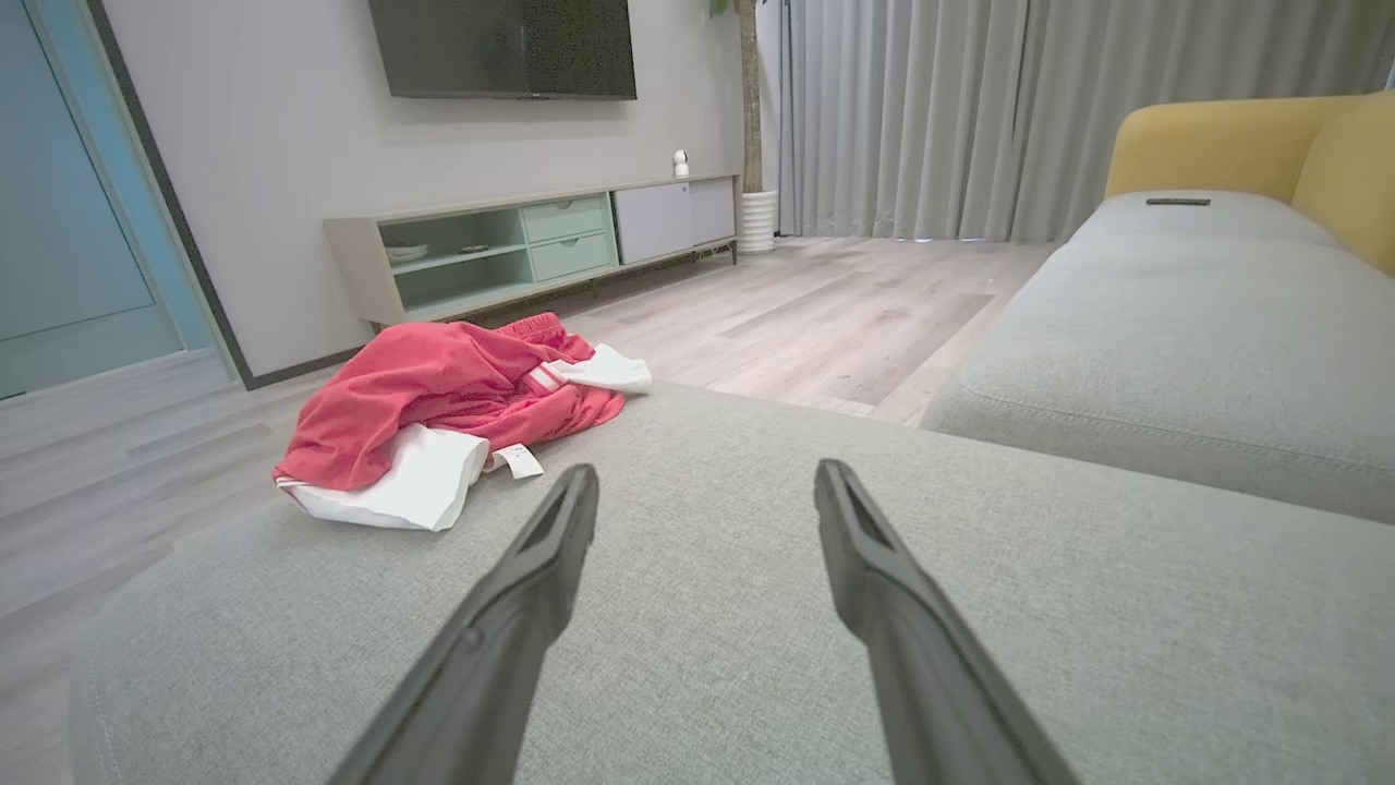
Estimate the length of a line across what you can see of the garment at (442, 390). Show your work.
Actual size ≈ 24.6 cm
Endpoints: (295, 428), (593, 352)
Size in pixels = sqrt((593 - 295)^2 + (428 - 352)^2) = 308 px
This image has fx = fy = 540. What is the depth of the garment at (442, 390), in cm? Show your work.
Distance from the camera = focal length * actual size / size in pixels = 540 * 24.6 / 308 = 43.1 cm
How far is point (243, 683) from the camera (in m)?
0.260
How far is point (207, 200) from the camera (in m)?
1.644
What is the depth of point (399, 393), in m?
0.373
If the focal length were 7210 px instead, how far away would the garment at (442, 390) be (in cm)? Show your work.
Distance from the camera = focal length * actual size / size in pixels = 7210 * 24.6 / 308 = 575.9 cm
